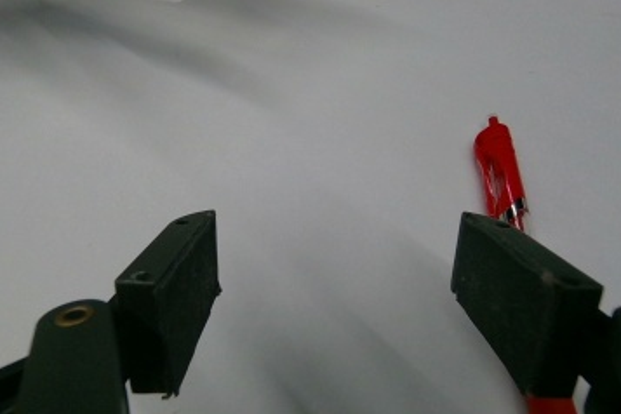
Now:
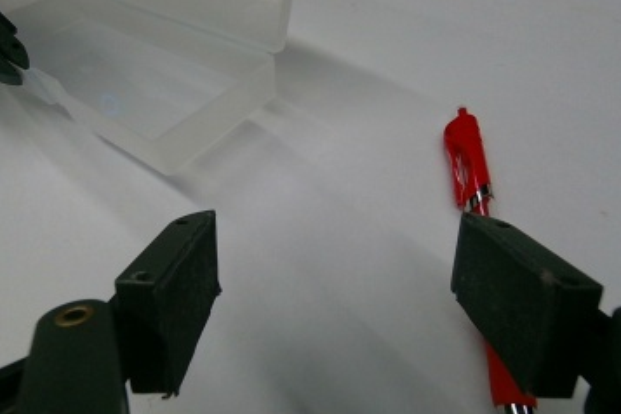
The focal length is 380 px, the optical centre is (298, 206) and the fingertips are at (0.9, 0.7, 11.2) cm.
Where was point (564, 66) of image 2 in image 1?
[597, 75]
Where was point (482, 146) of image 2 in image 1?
[515, 158]
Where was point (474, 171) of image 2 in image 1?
[507, 183]
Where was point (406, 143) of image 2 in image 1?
[435, 152]
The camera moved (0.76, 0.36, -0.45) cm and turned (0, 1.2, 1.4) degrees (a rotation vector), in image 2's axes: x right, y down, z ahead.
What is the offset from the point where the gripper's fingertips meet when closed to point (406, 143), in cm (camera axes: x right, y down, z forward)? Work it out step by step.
In image 1: (435, 152)
Lens distortion: small
With the camera's turn undone = (435, 152) rotated by (0, -1.2, -1.4) degrees = (425, 149)
Parallax in x = 425 - 406 = 19 px
Pixels from centre = 425 - 298 = 127 px
Depth = (focal length * move right - pixels from centre * move ahead) / parallax = (380 * 0.76 - 127 * (-0.45)) / 19 = (288.8 - (-57.15)) / 19 = 345.95 / 19 = 18.2 cm
Right of the camera = (x - centre x) * depth / focal length = (406 - 298) * 18.2 / 380 = 5.2 cm
Down from the camera = (y - centre y) * depth / focal length = (143 - 206) * 18.2 / 380 = -3.0 cm
From the fingertips = (right, down, depth) - fingertips = (5.2, -3.0, 18.2) - (0.9, 0.7, 11.2) = (4.3, -3.7, 7.0) cm
Between the fingers? no
